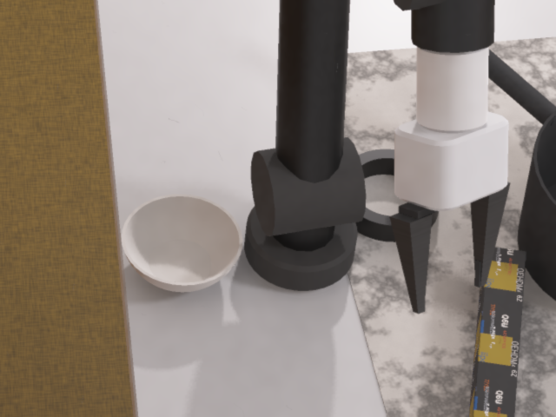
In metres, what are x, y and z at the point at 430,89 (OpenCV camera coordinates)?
(0.112, -0.087, 1.746)

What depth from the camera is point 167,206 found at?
2.24 m

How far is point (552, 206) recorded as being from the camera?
2171mm

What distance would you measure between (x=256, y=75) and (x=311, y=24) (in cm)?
36.8

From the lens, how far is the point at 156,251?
7.337 ft

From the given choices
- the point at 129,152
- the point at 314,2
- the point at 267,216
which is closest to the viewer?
the point at 314,2

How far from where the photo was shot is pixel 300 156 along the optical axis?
213.1 cm

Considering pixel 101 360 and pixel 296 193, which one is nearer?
pixel 296 193

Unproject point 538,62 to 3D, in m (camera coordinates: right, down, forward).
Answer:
(0.270, -0.151, 2.455)

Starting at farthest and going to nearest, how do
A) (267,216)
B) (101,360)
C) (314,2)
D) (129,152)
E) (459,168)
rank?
1. (101,360)
2. (129,152)
3. (267,216)
4. (314,2)
5. (459,168)

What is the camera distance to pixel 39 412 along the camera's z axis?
10.229 ft

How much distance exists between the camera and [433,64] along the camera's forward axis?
1.74 m

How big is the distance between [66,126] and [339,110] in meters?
1.40

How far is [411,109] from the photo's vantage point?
2.40m

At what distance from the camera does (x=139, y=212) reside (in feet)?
7.30

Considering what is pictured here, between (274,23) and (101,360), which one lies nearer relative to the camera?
(274,23)

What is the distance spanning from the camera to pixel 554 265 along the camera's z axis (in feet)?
7.25

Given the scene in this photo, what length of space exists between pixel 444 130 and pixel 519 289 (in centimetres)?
46.6

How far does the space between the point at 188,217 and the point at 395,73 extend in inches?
12.19

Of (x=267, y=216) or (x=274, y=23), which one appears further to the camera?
(x=274, y=23)

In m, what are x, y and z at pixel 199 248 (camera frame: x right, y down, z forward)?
(-0.074, 0.037, 2.244)

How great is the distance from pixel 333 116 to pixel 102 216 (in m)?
1.28
